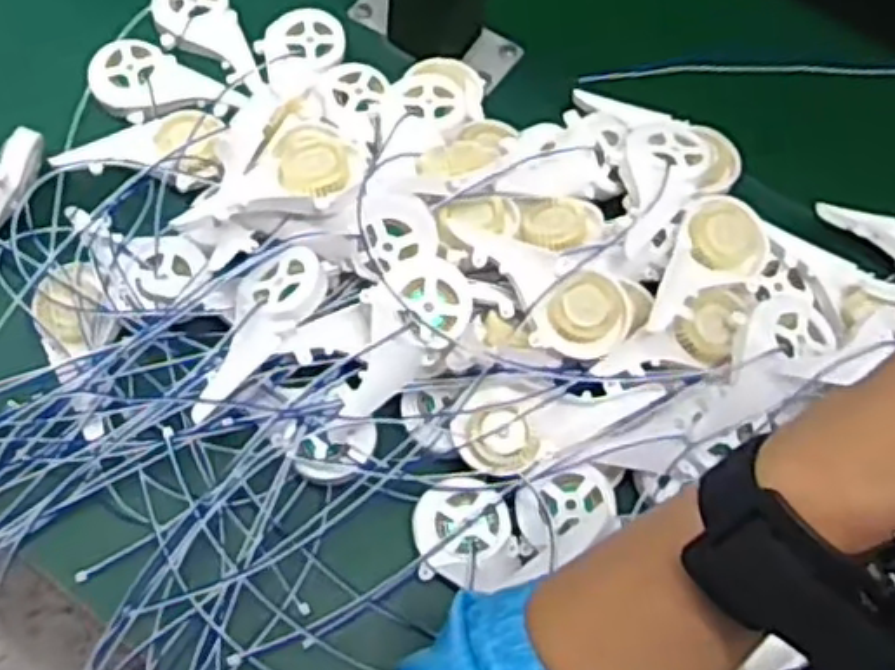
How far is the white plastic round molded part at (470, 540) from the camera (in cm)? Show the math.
Endpoints: (464, 476), (464, 588)
Actual span ≈ 5.1 cm
Span in the image = 588 - 476 = 112 px
Focal length ≈ 990 px
Depth = focal length * actual span / span in the image = 990 * 5.1 / 112 = 45.1 cm
